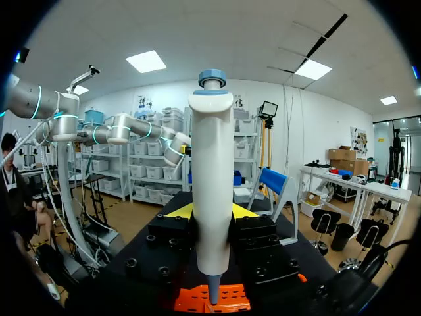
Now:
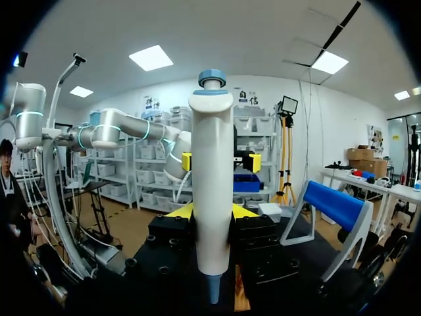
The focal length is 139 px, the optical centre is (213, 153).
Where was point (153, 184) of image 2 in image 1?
[145, 178]
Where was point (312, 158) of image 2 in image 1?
[292, 157]
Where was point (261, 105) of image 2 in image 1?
[245, 107]
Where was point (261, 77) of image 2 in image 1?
[247, 81]
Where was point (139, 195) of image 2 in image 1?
[132, 189]
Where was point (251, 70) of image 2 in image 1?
[238, 74]
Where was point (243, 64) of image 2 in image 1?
[231, 70]
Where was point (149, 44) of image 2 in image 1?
[146, 49]
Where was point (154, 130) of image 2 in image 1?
[154, 130]
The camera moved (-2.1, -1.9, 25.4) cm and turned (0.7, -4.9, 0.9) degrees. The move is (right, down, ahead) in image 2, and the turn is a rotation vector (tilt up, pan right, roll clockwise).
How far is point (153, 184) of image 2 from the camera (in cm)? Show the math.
In image 1: (145, 178)
Lens distortion: too large to triangulate
Depth by eye: about 213.0 cm
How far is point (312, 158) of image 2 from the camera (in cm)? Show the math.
In image 1: (292, 157)
Lens distortion: too large to triangulate
Depth by eye: about 226.3 cm
